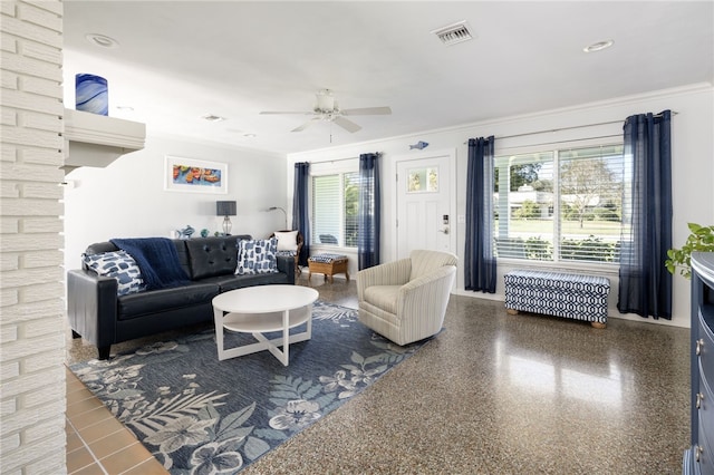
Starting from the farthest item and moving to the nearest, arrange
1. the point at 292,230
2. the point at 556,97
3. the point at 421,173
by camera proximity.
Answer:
the point at 292,230 → the point at 421,173 → the point at 556,97

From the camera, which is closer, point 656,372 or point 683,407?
point 683,407

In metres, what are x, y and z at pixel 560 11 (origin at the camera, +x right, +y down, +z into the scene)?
(1.36, -1.51, 2.31)

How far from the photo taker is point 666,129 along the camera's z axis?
368 centimetres

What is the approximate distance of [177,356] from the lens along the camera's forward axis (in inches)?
116

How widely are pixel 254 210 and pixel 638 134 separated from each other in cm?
606

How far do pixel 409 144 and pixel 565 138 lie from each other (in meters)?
2.22

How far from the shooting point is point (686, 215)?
3709 millimetres

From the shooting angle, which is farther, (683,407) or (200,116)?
(200,116)

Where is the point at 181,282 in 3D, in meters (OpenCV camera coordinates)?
(-1.91, 0.49, 3.76)

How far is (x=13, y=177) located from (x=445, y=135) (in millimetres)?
5107

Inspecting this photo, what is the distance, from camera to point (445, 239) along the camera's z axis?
5352 mm

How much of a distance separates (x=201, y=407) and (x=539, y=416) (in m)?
2.09

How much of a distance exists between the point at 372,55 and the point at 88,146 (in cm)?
226

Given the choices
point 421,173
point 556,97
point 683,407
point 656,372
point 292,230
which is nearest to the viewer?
point 683,407

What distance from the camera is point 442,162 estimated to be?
17.6 feet

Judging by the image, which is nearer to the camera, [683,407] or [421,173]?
[683,407]

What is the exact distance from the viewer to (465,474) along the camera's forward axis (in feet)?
5.33

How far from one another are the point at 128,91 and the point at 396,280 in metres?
3.55

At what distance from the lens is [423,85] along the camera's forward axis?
11.6ft

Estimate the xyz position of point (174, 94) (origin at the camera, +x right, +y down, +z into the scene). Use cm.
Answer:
(-201, -158, 381)

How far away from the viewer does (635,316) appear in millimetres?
3996

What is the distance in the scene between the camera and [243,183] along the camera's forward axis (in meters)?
6.72
